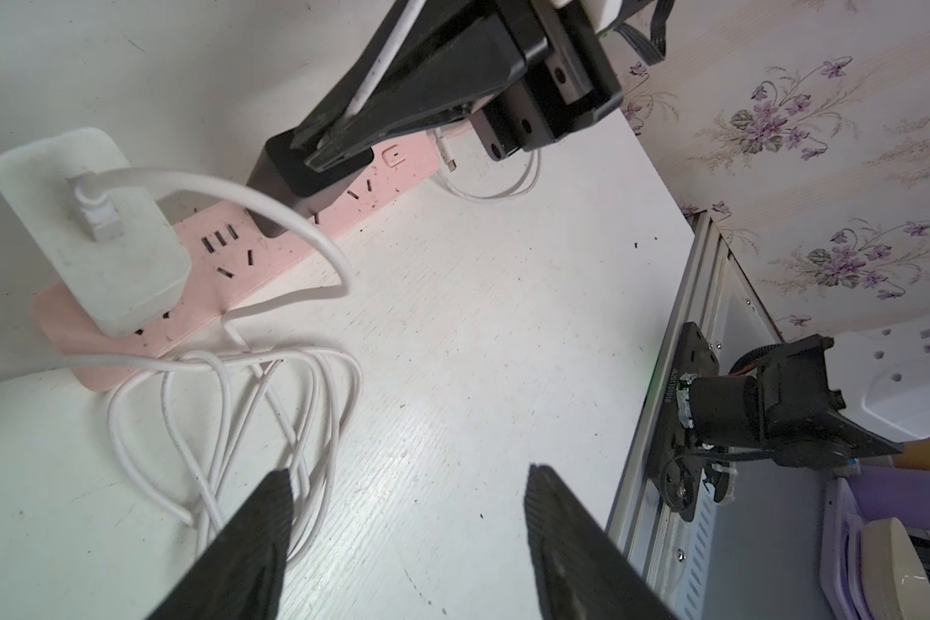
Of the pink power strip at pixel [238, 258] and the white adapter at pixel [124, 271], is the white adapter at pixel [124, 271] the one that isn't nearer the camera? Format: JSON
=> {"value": "no"}
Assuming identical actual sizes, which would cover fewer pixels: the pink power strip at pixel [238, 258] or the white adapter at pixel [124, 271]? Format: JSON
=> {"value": "the pink power strip"}
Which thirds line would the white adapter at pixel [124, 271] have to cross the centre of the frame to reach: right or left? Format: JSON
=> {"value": "right"}
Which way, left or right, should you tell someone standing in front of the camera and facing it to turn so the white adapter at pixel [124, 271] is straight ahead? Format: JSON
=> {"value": "right"}
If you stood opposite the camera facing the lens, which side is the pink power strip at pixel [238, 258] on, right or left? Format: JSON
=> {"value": "right"}
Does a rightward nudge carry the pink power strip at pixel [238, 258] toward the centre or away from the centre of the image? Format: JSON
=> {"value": "toward the centre"}
